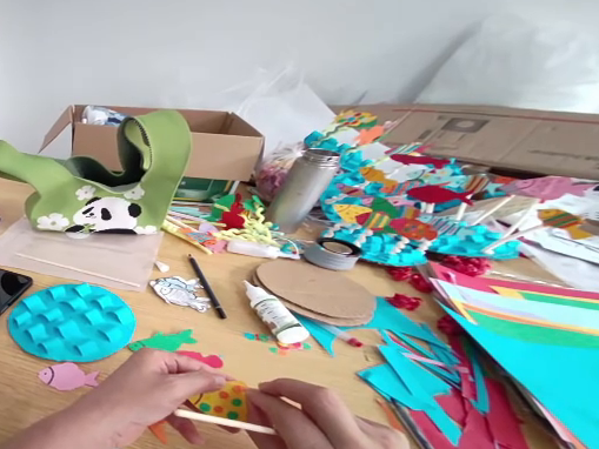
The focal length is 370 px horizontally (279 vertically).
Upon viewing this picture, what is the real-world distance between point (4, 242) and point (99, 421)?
40.7cm

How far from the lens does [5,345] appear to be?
29.0cm

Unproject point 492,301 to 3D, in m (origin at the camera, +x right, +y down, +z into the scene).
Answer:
(0.223, 0.141, 0.685)

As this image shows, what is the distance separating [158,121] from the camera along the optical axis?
40.8cm

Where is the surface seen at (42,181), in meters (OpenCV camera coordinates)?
(-0.269, -0.077, 0.366)

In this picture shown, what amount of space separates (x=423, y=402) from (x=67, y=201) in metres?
0.480

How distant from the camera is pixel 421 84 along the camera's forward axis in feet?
3.915

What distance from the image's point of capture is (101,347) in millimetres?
333

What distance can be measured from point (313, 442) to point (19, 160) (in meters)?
0.436

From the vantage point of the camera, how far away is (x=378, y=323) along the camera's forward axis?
0.557m

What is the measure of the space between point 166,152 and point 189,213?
0.274 metres

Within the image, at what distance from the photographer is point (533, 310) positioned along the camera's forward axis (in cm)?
69.7

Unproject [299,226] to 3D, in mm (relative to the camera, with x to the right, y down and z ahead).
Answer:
(-2, 3, 760)

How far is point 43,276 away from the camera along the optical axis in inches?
15.65

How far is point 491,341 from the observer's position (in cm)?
57.2

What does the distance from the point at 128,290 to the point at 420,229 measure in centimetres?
44.0

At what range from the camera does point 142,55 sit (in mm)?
1240

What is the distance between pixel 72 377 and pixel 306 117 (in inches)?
38.89
